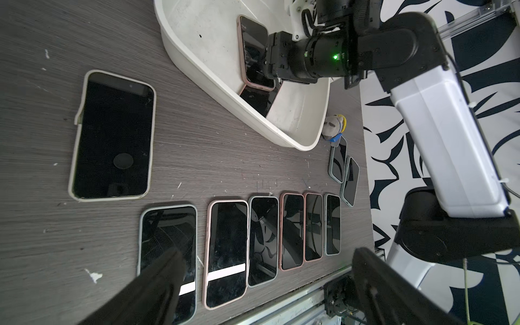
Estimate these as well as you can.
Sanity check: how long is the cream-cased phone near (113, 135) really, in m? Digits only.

0.157

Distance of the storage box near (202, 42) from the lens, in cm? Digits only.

33.5

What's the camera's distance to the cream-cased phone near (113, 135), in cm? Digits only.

23.5

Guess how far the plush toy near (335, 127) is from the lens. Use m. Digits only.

0.507

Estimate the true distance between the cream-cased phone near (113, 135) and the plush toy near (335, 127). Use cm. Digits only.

48.1

